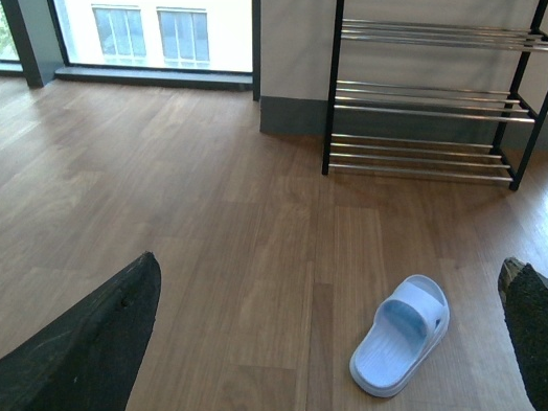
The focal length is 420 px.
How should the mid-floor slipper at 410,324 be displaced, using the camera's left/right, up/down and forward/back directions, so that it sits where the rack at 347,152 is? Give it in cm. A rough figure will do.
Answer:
left: 2 cm, up: 30 cm, forward: 53 cm
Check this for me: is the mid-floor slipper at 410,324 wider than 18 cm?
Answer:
no
